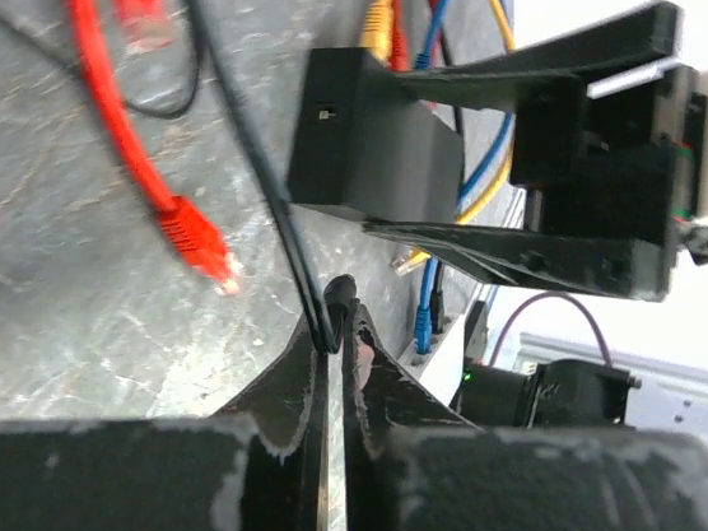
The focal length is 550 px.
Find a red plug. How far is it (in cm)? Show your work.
Location: (194, 236)
Edges: (188, 263), (219, 231)
Size in the image = √((219 - 188)² + (263 - 231)²) = 45 px
Physical size ≈ 1.5 cm
Distance = focal length · physical size / size in the image = 550 · 1.5 / 45 = 18.3 cm
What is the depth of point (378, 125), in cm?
24.1
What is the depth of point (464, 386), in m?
0.50
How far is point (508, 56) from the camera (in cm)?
24.4
